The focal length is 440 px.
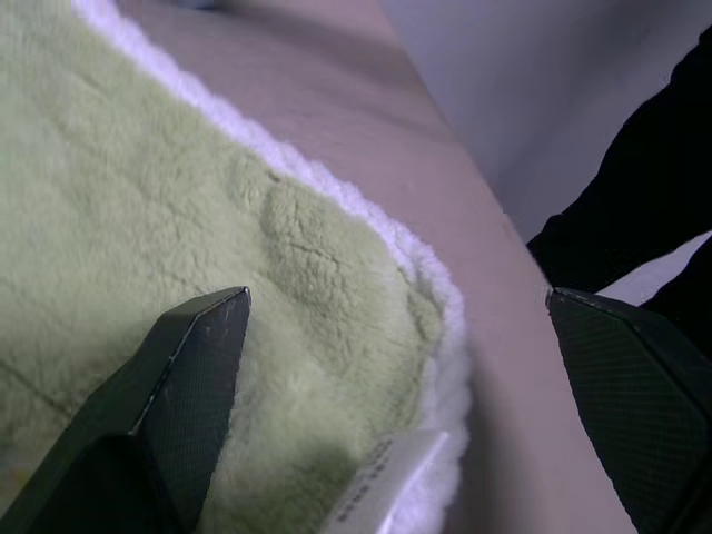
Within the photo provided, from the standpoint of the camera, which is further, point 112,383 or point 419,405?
point 419,405

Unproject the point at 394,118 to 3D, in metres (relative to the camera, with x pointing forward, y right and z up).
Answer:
(0.214, 0.019, 0.074)

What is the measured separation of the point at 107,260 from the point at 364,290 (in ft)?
0.189

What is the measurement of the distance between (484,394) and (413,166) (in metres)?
0.109

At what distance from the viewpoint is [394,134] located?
0.201 m

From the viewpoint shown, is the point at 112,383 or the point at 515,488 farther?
the point at 515,488

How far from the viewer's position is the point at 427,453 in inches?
2.81

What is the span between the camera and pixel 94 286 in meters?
0.088

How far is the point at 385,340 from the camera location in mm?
104

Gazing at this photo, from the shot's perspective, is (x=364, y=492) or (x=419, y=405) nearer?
(x=364, y=492)

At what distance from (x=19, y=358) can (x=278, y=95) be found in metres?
0.145

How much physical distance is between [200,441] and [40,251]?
0.052 m

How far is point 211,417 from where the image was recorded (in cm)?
7.7

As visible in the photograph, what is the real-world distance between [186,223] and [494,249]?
104mm

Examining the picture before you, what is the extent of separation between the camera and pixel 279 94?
0.188 meters

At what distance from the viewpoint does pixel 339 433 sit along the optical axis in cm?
8.9

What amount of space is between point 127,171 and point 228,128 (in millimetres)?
35

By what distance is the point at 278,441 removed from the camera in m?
0.084

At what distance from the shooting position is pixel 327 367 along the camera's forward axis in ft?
0.320

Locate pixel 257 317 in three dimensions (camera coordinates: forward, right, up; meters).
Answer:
(0.101, -0.023, -0.011)

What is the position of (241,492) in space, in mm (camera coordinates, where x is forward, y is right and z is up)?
(78, -20, -40)
